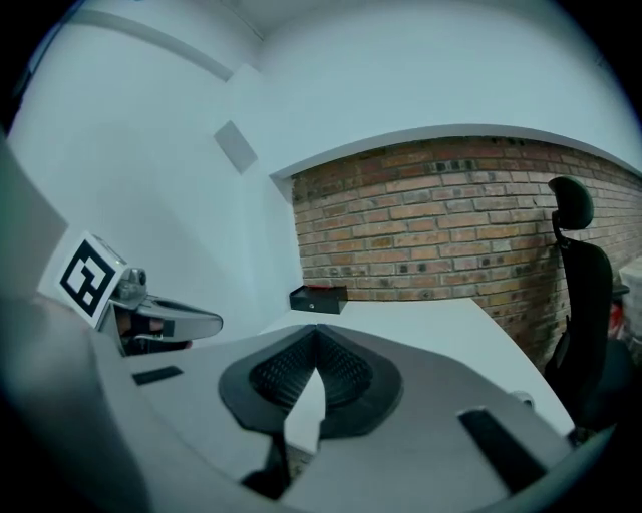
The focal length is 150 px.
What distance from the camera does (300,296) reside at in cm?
67.8

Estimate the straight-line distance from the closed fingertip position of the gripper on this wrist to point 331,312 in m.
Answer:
0.541

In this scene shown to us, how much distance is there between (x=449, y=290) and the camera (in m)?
0.519

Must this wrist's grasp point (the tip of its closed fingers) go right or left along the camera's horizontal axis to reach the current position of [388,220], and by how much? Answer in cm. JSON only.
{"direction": "right", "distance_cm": 30.3}

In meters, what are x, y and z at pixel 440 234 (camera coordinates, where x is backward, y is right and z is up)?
(-0.522, 0.496, 0.072)

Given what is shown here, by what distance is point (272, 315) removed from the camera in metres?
0.681

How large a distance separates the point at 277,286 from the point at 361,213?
50.4 centimetres

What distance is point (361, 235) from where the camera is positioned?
2.189ft

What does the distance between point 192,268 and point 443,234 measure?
1.000 meters

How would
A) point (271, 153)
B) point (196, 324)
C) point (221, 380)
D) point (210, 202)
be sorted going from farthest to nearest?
point (271, 153) > point (210, 202) > point (196, 324) > point (221, 380)

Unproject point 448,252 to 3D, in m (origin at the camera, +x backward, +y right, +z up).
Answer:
(-0.512, 0.530, -0.002)

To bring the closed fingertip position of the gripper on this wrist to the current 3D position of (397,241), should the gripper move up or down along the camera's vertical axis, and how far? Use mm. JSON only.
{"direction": "up", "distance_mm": 98}

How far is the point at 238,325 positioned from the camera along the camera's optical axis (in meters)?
0.611

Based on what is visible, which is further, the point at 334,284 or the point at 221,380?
the point at 334,284

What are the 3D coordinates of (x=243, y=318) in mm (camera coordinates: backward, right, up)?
(-640, -362, -311)

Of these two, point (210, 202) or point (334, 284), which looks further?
point (334, 284)

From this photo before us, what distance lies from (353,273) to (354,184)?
411mm

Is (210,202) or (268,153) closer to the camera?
(210,202)

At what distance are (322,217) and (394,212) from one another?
1.107ft

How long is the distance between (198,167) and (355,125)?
66.8 cm

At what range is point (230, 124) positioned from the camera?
481mm

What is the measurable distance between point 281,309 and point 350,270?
37.5 cm

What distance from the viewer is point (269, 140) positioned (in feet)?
2.095

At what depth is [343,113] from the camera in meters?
0.485

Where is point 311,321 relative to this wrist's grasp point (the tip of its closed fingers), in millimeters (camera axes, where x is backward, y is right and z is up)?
(-462, -26, -219)

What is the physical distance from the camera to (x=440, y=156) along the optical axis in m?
0.474

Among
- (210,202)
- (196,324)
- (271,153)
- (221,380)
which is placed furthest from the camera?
(271,153)
